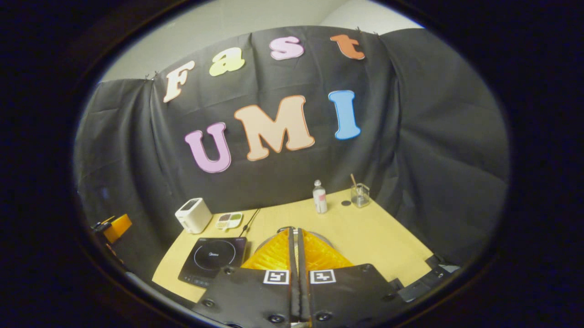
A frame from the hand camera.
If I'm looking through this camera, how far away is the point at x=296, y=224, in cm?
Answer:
around 67.7 cm
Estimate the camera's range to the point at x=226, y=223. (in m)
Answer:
around 0.742 m
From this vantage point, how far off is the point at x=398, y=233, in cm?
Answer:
around 43.8 cm
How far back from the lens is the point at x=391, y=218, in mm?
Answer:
around 547 mm
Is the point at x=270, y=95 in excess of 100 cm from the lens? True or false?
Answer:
false
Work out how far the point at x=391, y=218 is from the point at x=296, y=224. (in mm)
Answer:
around 477 mm
